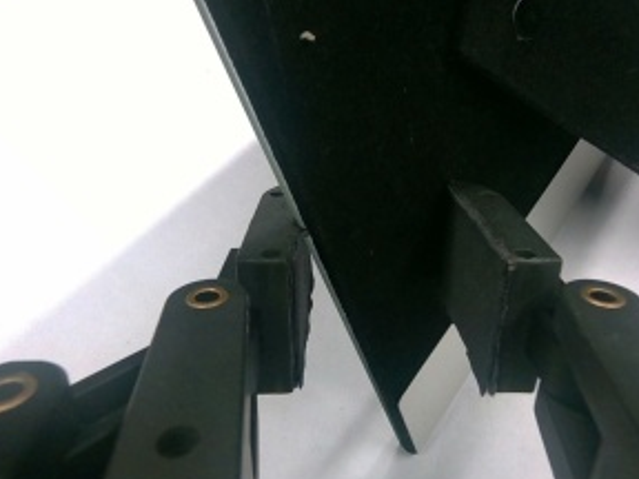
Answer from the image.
greater camera distance (the point at [580, 437], the point at [347, 406]): The point at [347, 406].
the point at [411, 78] to the point at [580, 437] straight line: 2.6 inches.
distance from the point at [540, 466] to the point at [480, 69]: 4.1 inches.
the point at [611, 12] observed depth: 4.3 inches.
the point at [540, 466] observed depth: 5.0 inches.
